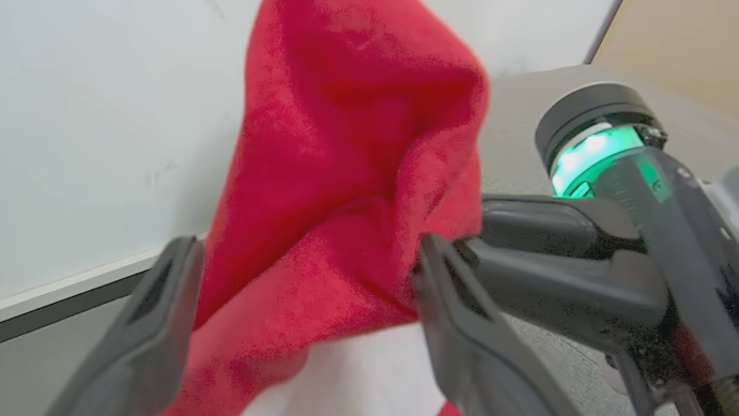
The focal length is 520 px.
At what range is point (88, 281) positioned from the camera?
68.4cm

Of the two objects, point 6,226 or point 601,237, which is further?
point 6,226

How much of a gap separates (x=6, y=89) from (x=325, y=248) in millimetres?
527

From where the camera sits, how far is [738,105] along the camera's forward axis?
1187 mm

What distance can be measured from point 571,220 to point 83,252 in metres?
0.66

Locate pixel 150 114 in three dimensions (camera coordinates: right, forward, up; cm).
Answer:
(-27.7, 63.1, 11.9)

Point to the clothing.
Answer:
[348,91]

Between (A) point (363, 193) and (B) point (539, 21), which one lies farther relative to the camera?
(B) point (539, 21)

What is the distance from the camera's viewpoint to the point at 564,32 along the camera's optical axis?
58.49 inches

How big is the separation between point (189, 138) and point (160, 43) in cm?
14.7

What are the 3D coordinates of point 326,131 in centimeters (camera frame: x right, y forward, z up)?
(-0.9, 11.0, 1.6)

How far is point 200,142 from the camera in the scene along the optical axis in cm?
71.6

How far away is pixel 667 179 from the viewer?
177mm

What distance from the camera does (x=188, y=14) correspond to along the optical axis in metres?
0.60

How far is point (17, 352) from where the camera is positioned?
0.65m

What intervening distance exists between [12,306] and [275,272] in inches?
26.25

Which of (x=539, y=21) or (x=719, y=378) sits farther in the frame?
(x=539, y=21)

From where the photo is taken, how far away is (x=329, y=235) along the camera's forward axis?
117mm
